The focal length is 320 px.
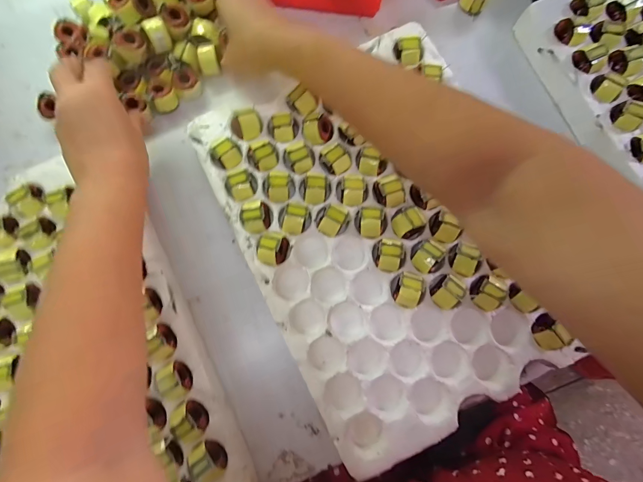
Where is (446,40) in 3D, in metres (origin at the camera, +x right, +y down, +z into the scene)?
(0.157, -0.254, 0.412)

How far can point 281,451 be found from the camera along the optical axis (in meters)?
0.303

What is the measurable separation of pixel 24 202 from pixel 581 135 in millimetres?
592

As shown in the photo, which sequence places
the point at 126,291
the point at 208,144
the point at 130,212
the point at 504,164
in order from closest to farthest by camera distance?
the point at 504,164, the point at 126,291, the point at 130,212, the point at 208,144

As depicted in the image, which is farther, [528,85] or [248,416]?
[528,85]

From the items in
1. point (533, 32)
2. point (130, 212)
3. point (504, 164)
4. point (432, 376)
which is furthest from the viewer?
point (533, 32)

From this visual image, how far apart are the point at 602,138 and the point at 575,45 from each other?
0.113 metres

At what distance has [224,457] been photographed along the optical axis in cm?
27.7

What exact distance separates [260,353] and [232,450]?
0.297ft

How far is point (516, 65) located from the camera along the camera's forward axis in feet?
1.313

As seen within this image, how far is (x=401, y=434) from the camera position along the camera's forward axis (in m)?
0.285

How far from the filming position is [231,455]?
277mm

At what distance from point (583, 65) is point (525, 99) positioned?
0.206ft

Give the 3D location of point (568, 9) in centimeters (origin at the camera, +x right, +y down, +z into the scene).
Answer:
(27.4, -25.8, 36.7)

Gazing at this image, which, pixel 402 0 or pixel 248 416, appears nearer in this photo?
pixel 248 416

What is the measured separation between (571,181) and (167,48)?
39.0 cm

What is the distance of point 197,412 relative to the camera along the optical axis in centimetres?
28.3

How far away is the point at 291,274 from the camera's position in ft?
1.074

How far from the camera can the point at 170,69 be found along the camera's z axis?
13.79 inches

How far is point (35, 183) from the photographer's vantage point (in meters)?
0.311

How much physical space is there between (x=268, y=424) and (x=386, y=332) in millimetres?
148

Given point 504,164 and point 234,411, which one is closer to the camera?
point 504,164

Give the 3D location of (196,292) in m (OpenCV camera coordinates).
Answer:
(-0.136, 0.056, 0.337)
